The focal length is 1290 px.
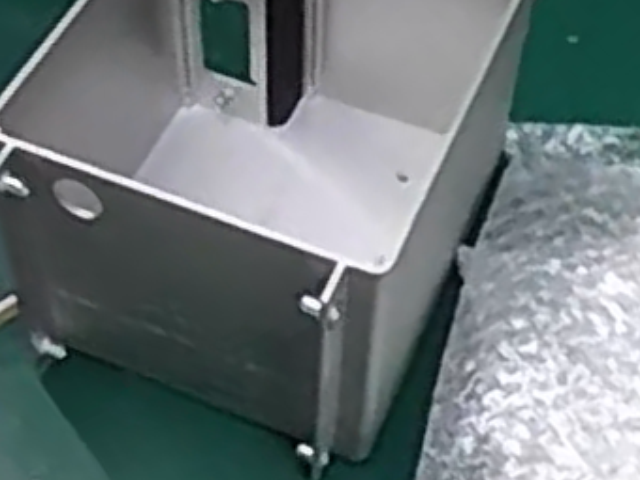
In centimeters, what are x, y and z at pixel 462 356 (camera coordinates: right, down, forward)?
(4.7, 3.9, 43.7)

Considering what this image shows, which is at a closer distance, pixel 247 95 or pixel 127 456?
pixel 127 456

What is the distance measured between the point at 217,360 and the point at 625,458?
0.429 feet

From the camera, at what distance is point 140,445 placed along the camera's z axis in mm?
431

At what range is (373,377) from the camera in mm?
389

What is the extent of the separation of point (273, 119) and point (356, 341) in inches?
6.64

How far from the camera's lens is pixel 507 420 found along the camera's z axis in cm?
42.1

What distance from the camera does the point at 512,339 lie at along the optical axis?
435mm

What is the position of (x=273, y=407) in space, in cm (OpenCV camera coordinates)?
(-1.5, 5.3, 41.5)

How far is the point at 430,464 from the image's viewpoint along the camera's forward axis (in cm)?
41.6

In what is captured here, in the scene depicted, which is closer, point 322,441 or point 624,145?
point 322,441

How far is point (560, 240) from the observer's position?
0.457 meters

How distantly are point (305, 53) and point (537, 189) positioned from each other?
10.0 centimetres

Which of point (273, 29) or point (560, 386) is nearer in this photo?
point (560, 386)

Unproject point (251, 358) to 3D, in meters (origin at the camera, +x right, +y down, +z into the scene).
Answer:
(-0.021, 0.036, 0.397)

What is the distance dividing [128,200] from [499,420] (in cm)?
14.3

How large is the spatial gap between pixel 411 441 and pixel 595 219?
0.346ft

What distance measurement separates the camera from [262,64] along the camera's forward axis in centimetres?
48.9

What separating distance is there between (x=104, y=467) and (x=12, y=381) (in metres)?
0.046

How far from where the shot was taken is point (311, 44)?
487mm

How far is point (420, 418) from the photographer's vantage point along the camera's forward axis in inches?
16.90
